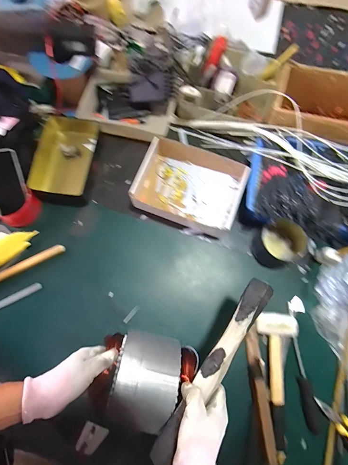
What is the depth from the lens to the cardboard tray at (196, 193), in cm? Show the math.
Edges: (138, 167), (239, 205)
Physical size across the line of sight ≈ 26.7 cm
Size in pixels = √((239 − 138)² + (205 − 167)²) = 108 px
Focal length ≈ 270 px
Distance = focal length × physical size ÷ size in pixels = 270 × 26.7 ÷ 108 = 66.8 cm
